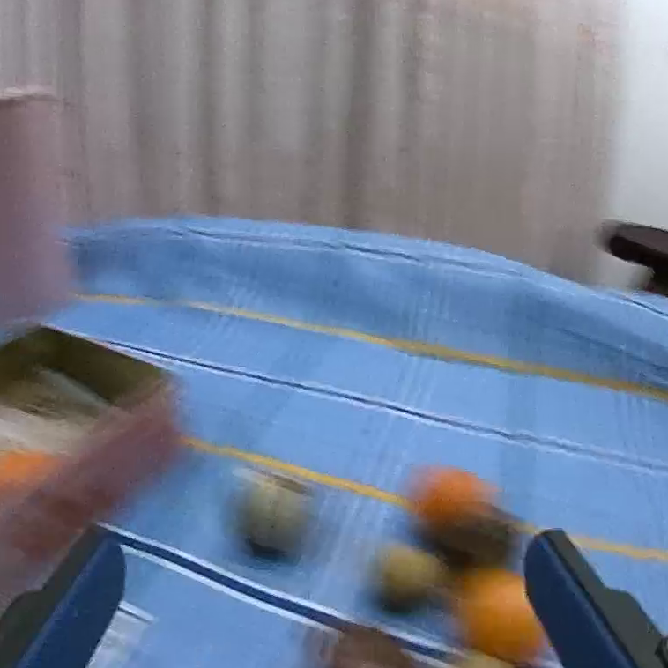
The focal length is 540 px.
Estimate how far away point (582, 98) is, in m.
1.847
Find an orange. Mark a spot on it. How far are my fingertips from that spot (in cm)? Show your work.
Where the fingertips would meet: at (324, 539), depth ~ 12.9 cm
Orange: at (447, 496), depth ~ 22.9 cm
Ahead = object depth - fingertip depth = 22.9 - 12.9 = 10.0 cm
Right of the fingertips ~ 5.5 cm
Down from the fingertips ~ 1.0 cm
Straight-line distance = sqrt(ahead**2 + right**2 + down**2) = sqrt(10.0**2 + 5.5**2 + 1.0**2) = 11.5 cm
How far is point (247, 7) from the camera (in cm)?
104.1
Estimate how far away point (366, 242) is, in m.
0.449
